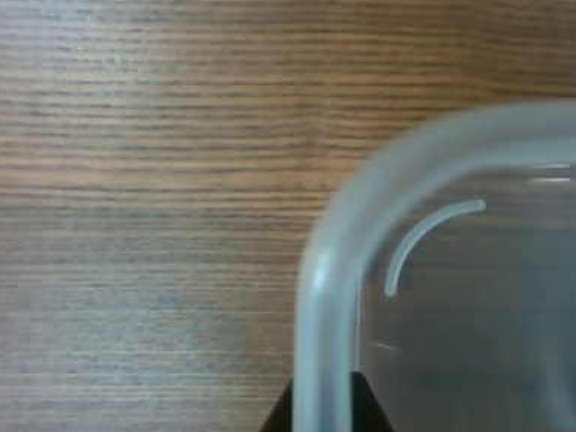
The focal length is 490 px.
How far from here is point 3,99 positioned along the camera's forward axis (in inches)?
5.61

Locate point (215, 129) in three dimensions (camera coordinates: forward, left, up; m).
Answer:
(0.141, 0.020, 0.024)

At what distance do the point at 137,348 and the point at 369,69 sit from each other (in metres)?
0.115

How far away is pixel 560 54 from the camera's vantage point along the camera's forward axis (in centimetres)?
12.6

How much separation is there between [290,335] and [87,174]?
79 mm

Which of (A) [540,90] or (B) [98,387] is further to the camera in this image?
(B) [98,387]

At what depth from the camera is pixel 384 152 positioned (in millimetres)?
138

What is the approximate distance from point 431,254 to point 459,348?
0.034 meters

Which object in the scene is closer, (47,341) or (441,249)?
(441,249)

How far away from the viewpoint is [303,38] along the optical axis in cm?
13.1

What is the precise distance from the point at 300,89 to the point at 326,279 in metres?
0.056

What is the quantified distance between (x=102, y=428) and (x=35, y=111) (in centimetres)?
10.9

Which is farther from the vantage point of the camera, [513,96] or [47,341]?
[47,341]

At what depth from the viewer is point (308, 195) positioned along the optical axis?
0.144m

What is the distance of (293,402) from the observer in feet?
0.256

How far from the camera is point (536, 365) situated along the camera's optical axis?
151mm

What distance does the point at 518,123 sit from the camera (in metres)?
0.132

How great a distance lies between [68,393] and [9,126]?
0.296ft

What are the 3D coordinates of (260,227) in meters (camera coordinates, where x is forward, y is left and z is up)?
(0.148, 0.008, -0.003)

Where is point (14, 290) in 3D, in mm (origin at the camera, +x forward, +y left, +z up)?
(161, 86, -24)

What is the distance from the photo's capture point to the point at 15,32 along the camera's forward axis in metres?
0.136
